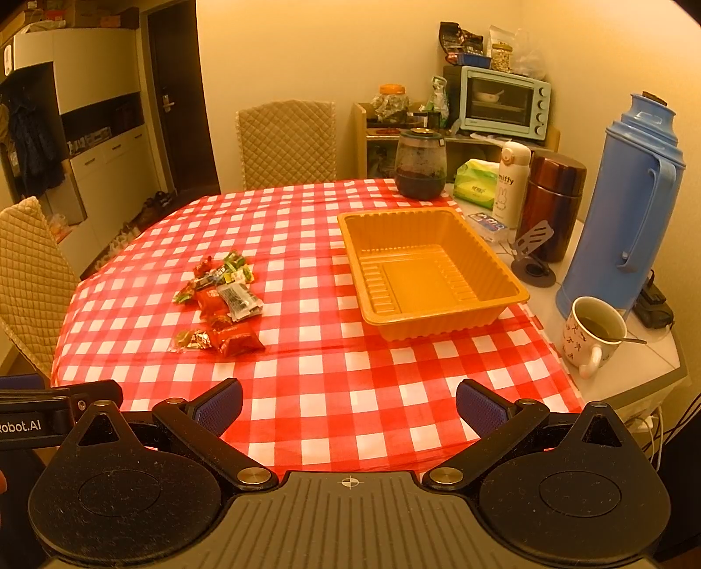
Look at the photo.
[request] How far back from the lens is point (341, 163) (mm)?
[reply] 1521 mm
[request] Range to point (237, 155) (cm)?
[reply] 147.5 cm
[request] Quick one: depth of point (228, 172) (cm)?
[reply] 152.3 cm
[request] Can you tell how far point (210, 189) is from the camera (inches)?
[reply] 116.4 in
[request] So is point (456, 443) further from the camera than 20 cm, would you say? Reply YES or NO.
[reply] YES
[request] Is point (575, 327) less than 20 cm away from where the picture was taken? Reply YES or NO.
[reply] NO
